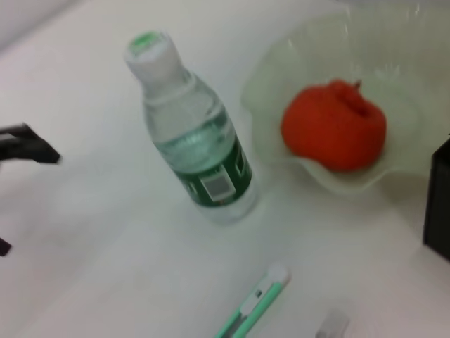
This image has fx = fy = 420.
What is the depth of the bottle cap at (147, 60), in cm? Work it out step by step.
True size ≈ 3.1 cm
Endpoints: (130, 69), (175, 47)
Size in the image = √((175 - 130)² + (69 - 47)²) = 50 px
Distance = focal length · true size / size in the image = 420 · 3.1 / 50 = 26.0 cm
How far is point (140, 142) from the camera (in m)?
0.472
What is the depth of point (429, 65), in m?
0.401
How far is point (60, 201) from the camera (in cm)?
45.2
